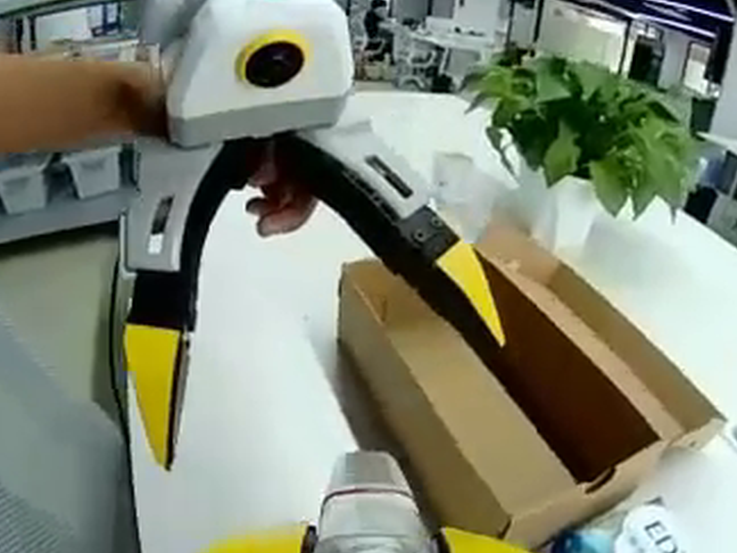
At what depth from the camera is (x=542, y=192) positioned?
71.4 cm

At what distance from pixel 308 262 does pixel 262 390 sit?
236 mm

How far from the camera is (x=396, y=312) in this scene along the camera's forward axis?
0.512 m

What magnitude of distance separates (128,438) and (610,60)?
662.1 cm

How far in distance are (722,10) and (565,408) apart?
250.85 inches

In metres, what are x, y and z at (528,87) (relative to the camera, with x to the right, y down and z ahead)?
(0.241, -0.289, 0.660)

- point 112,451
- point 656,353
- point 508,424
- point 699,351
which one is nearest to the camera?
point 112,451

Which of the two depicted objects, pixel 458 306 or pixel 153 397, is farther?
pixel 458 306

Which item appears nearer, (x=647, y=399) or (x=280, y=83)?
(x=280, y=83)

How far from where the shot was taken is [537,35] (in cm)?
570.4

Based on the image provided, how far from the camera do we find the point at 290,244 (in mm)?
668

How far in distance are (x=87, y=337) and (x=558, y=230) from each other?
1.686 metres

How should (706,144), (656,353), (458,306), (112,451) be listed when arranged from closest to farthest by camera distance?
(458,306), (112,451), (656,353), (706,144)

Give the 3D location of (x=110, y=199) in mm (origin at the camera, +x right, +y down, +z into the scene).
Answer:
(-1369, -427, 2269)

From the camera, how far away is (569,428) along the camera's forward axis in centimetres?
38.5

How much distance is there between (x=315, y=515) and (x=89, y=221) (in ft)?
7.660

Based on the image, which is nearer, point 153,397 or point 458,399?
point 153,397

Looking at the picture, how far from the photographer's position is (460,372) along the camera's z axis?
473 millimetres

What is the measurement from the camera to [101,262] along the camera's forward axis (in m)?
2.072

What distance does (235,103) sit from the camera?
6.72 inches

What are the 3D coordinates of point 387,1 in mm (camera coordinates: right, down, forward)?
(260, -3936, 6037)

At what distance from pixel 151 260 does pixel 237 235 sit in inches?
20.81

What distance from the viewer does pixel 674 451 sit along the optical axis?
15.39 inches
